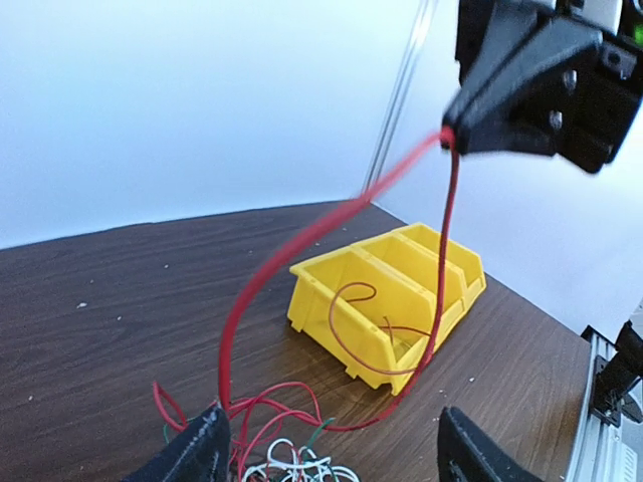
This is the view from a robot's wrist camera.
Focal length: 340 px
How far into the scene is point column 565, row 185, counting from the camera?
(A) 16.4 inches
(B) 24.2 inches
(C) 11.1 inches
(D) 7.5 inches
(B)
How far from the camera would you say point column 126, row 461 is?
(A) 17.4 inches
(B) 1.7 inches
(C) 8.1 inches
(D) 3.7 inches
(C)
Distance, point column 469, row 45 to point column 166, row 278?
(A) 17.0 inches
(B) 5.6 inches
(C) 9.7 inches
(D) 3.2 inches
(A)
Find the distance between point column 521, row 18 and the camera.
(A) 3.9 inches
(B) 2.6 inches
(A)
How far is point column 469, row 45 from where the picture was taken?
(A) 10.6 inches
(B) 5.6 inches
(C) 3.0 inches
(B)
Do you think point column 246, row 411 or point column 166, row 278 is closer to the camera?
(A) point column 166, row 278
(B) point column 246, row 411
(B)
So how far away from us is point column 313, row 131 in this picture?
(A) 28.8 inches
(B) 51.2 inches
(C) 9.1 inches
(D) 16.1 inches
(A)
